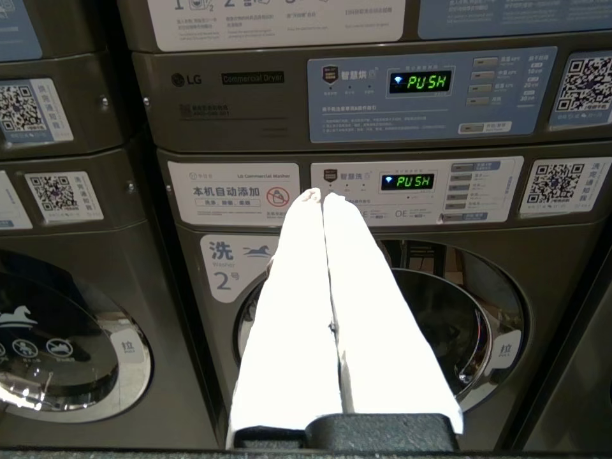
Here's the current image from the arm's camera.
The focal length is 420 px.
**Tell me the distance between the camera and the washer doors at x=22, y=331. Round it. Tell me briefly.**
It's 33 inches away.

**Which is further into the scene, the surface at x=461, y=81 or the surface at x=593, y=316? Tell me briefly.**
The more distant is the surface at x=593, y=316.

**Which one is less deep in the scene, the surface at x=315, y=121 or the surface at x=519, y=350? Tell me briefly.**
That would be the surface at x=315, y=121.

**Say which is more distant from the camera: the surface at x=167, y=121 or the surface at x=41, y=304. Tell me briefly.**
The more distant is the surface at x=41, y=304.

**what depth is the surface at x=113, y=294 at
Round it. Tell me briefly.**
The camera is 29 inches from the surface at x=113, y=294.

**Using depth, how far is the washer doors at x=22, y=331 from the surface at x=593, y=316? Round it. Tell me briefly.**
About 43 inches, straight-line.

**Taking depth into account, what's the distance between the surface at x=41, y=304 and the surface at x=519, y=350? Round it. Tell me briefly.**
roughly 36 inches

